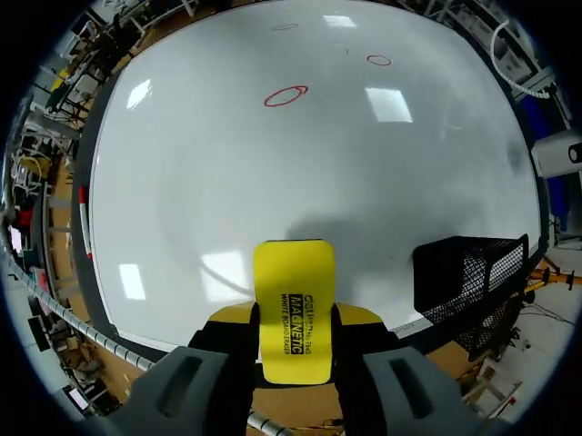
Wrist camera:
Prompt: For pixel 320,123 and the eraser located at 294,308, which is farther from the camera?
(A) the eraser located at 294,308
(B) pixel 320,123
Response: (B)

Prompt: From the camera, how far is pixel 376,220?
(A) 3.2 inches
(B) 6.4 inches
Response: (B)

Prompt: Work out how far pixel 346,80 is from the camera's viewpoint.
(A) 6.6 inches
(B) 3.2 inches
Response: (A)

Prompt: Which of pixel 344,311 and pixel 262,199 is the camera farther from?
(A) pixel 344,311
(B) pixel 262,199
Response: (B)

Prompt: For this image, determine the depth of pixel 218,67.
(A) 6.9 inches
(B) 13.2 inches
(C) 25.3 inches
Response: (A)

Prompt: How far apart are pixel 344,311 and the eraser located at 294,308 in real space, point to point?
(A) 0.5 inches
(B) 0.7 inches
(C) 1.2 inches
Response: (C)

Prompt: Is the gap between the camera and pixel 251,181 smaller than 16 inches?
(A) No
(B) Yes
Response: (B)

